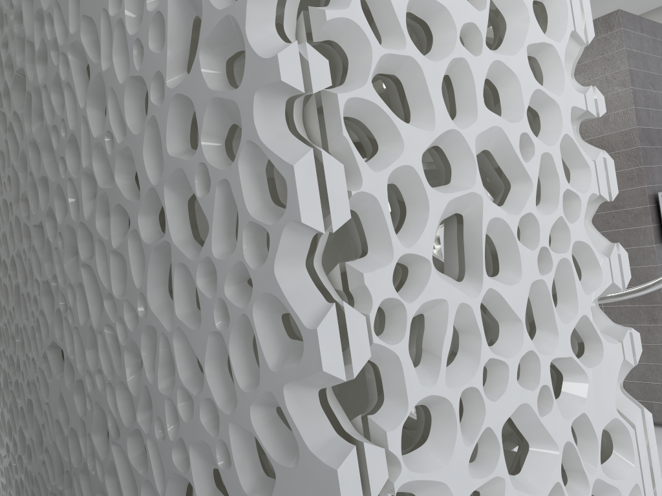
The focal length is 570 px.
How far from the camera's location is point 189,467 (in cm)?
155

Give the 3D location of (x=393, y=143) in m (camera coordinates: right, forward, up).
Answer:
(0.13, 1.24, 0.23)

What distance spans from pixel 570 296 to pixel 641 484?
64 centimetres

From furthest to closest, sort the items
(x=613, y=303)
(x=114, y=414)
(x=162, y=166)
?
1. (x=613, y=303)
2. (x=114, y=414)
3. (x=162, y=166)

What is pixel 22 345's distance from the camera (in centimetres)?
324

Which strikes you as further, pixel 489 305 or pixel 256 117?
pixel 489 305

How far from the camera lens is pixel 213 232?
1315 mm

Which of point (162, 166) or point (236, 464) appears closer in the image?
point (236, 464)

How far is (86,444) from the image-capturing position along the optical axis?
2.44 meters

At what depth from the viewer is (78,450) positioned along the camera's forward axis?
2591 mm

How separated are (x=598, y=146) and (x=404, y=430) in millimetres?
2721

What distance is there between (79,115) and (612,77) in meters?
3.46

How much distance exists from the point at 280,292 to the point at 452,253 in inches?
20.2

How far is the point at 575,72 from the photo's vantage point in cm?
410

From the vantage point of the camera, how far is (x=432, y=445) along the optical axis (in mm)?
1244

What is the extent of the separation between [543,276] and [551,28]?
2.58 ft

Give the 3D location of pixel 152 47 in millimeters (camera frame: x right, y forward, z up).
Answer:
(-459, 1477, 517)

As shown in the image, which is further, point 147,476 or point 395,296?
point 147,476

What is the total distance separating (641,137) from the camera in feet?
12.6

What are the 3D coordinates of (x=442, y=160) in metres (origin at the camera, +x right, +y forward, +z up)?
(0.29, 1.48, 0.23)

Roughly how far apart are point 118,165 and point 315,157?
848 mm

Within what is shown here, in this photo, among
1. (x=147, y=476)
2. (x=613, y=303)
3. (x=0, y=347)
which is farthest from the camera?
(x=613, y=303)

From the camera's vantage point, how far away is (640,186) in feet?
12.6
